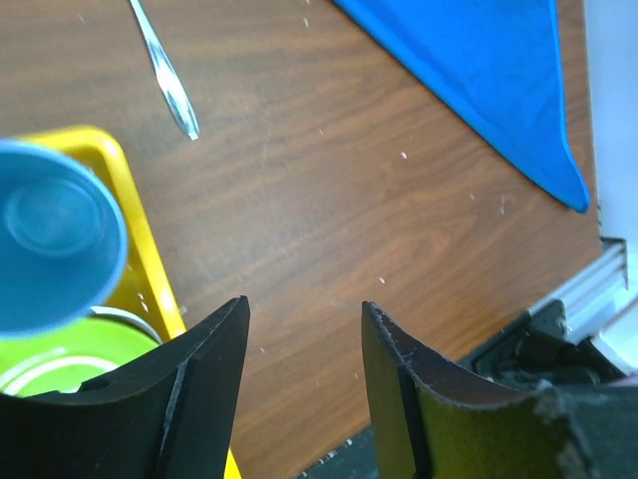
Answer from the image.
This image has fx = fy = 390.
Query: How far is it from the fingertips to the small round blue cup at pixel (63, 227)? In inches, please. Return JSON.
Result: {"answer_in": 9.1}
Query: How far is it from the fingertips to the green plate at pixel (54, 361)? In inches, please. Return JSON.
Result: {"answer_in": 7.7}
